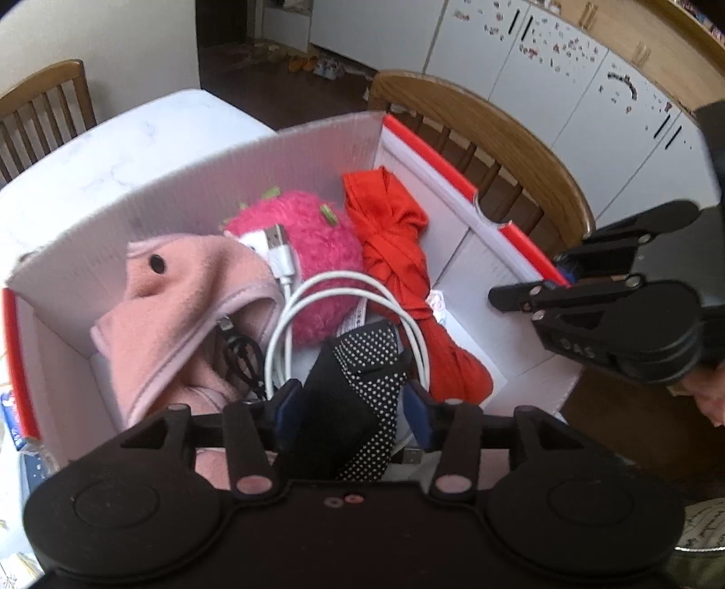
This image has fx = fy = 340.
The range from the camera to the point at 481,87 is 1281 mm.
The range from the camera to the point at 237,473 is 61 mm.
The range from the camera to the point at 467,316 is 236 mm.
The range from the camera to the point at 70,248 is 125 mm.
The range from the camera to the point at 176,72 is 785 mm.
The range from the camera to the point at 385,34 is 1388 mm.
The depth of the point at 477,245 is 198 mm.
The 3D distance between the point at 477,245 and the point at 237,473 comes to 184 mm.
